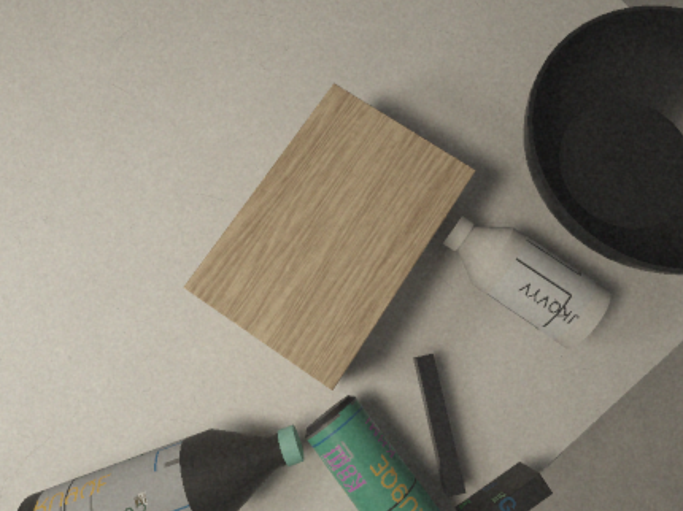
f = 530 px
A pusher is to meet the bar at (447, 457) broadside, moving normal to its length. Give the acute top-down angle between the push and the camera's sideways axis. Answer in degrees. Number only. 10
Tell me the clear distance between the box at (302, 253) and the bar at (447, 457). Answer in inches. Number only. 2
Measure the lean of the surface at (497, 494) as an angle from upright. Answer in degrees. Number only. 1
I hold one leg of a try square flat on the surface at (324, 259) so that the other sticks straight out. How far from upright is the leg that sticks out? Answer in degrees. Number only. 0
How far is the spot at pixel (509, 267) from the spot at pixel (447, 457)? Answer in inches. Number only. 7
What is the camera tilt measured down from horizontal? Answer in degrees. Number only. 79
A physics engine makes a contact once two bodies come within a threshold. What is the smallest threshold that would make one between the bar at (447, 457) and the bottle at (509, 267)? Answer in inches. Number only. 3
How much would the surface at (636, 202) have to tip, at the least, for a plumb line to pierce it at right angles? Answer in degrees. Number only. 0
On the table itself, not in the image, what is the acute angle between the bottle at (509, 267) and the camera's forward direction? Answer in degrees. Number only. 53
